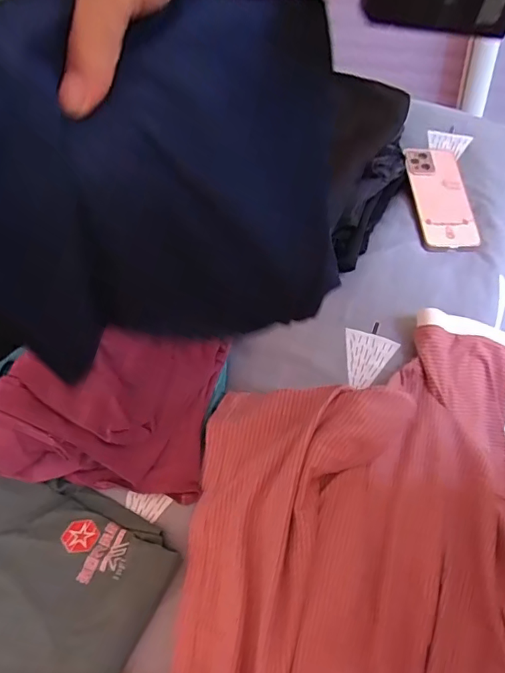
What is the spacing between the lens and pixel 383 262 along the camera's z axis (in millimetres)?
576

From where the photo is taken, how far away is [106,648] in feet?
1.139

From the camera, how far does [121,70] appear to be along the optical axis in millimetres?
273

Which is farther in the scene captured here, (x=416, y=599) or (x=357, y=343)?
(x=357, y=343)

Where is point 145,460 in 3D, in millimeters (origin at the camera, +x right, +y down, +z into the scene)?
(-100, 124, 442)

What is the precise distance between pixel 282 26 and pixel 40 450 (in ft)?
1.182

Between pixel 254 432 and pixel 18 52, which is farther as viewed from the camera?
pixel 254 432

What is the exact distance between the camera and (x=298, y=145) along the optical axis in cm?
33.6

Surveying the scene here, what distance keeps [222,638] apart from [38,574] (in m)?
0.184

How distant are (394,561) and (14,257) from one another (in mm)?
369

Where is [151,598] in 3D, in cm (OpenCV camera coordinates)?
(-9.0, 23.2, 37.3)

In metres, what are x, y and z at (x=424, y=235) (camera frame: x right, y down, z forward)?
(0.219, -0.115, 0.606)

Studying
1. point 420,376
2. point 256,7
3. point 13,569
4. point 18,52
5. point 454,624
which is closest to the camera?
point 18,52

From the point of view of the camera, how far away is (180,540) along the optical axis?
407mm

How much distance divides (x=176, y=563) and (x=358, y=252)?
40.7 cm

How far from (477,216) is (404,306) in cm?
18.7

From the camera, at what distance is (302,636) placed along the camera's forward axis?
1.048ft

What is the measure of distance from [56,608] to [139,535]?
0.090 m

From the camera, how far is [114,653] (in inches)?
13.63

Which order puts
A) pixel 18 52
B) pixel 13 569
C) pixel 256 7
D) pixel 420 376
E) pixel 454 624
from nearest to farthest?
pixel 18 52
pixel 256 7
pixel 454 624
pixel 13 569
pixel 420 376

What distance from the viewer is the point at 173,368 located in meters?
0.490

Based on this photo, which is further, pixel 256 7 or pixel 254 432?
pixel 254 432

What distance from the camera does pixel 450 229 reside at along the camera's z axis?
0.610 m
